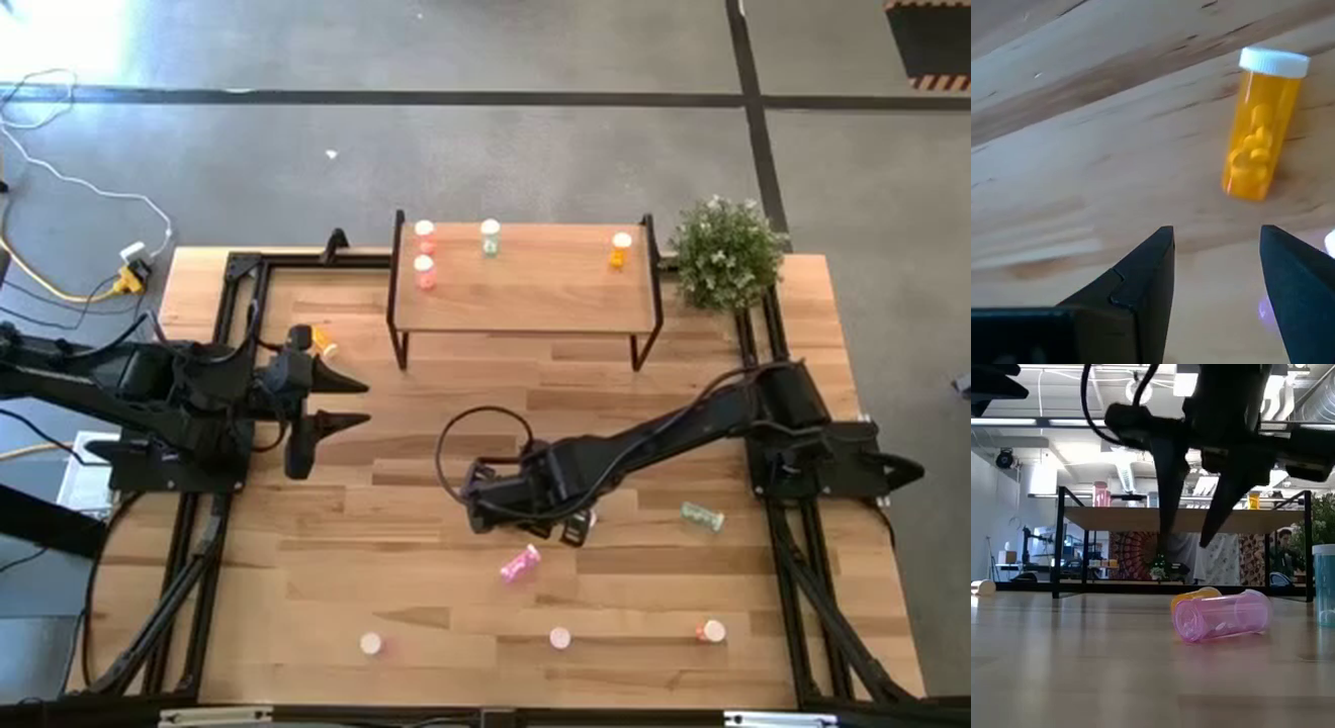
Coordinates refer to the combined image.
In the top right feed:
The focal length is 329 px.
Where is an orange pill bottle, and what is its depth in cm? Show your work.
Location: (1259, 137)
Edges: (1253, 200), (1275, 50)
Span in the image = √((1275 - 1253)² + (200 - 50)²) = 152 px
Real span ≈ 6.7 cm
Depth = focal length × real span / span in the image = 329 × 6.7 / 152 = 14.5 cm
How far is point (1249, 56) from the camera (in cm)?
12.5
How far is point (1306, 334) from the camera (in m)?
0.075
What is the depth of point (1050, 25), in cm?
16.5
